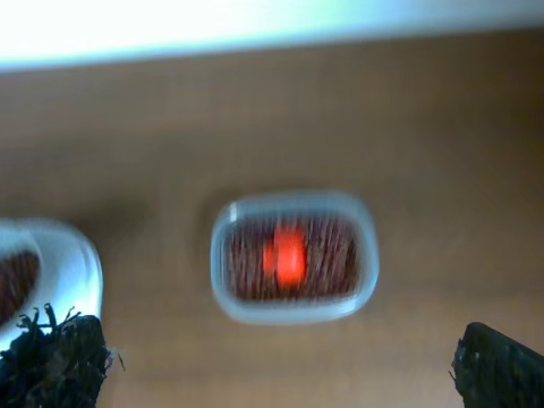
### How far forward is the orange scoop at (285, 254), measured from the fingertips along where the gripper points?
approx. 24.8 centimetres

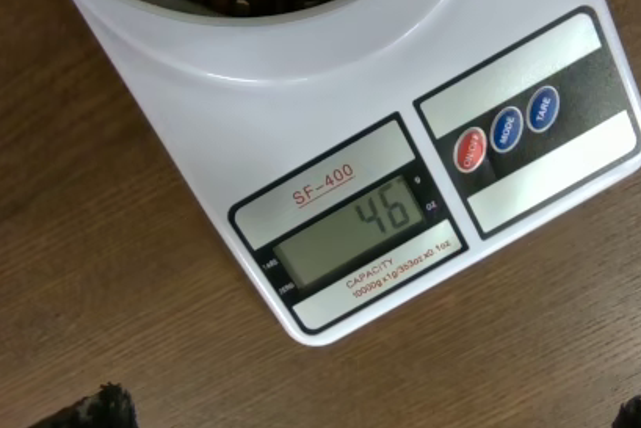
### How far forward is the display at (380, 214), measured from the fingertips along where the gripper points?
approx. 9.5 centimetres

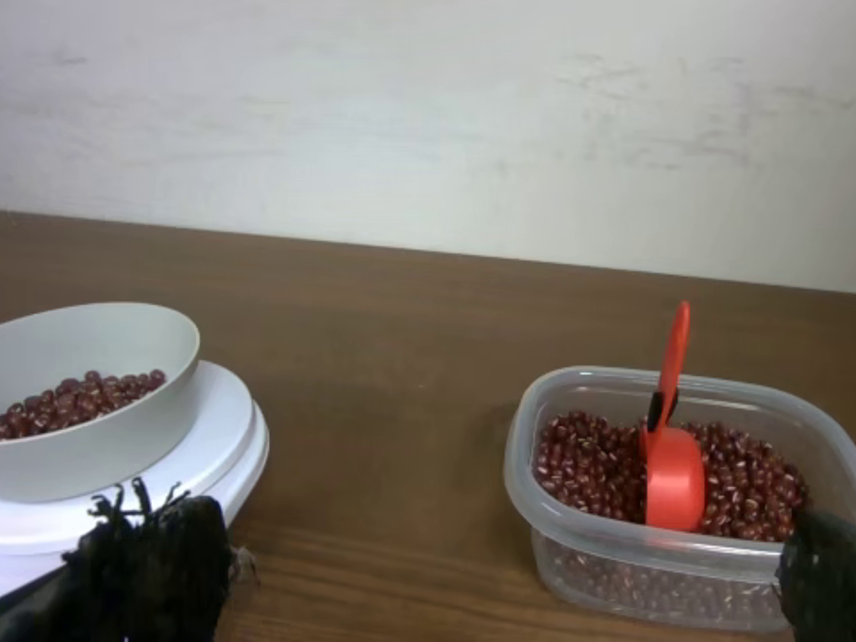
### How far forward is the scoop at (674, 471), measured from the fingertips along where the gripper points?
approx. 14.1 centimetres

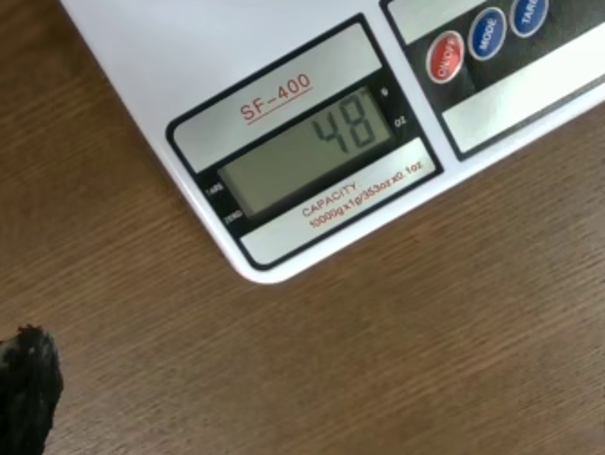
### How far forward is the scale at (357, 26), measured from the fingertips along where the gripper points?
approx. 10.2 centimetres

